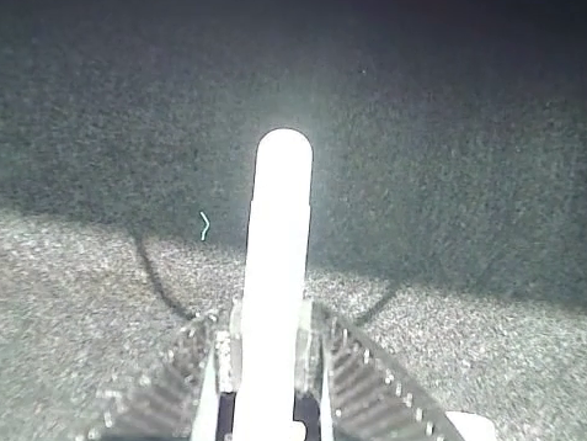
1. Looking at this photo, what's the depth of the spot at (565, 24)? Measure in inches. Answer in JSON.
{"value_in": 7.6}
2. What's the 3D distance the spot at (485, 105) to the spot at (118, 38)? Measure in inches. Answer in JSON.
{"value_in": 4.9}
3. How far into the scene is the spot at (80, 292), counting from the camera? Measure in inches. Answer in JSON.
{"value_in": 6.9}
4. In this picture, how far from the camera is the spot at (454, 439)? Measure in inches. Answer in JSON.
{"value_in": 3.5}
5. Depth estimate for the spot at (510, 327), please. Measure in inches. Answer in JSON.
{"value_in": 7.1}
